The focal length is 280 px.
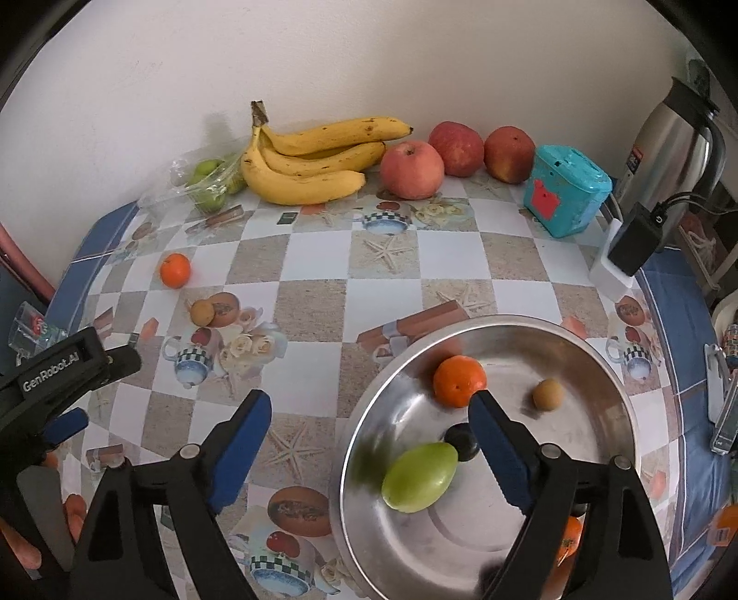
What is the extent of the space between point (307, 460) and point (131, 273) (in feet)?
1.183

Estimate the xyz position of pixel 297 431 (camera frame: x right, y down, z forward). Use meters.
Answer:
(-0.053, 0.086, 0.197)

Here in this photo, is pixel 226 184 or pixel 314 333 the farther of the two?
pixel 226 184

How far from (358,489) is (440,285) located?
0.584 feet

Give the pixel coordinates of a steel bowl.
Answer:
(618, 406)

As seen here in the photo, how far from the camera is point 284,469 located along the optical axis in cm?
18.3

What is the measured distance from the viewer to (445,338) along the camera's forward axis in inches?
7.32

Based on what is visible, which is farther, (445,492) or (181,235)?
(181,235)

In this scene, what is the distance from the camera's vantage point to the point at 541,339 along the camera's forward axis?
18.5cm

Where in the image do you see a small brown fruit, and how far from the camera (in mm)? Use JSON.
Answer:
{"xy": [548, 393], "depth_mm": 172}

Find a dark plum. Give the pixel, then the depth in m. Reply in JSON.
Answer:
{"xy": [459, 439], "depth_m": 0.167}

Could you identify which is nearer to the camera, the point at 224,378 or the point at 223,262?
the point at 224,378

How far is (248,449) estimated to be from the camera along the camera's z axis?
3.24 inches

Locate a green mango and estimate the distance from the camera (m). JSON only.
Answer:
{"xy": [420, 476], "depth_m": 0.145}

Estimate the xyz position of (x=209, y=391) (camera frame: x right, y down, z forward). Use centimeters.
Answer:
(-14.1, 6.6, 21.7)

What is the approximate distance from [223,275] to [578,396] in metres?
0.358

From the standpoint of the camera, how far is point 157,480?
5.1 cm

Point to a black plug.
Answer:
[634,243]

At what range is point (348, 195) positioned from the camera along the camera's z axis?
1.053ft

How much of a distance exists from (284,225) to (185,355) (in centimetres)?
17.8

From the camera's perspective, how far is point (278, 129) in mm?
351

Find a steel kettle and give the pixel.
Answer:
[674,148]

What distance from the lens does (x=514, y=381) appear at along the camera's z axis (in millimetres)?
196
